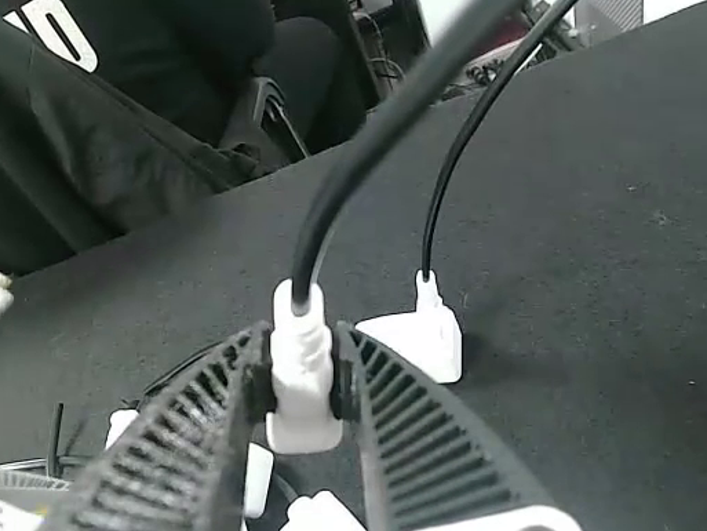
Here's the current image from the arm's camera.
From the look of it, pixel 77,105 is 420 mm from the camera.
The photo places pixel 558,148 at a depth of 347 mm.
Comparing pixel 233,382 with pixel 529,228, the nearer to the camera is pixel 233,382.
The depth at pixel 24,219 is 458 mm.
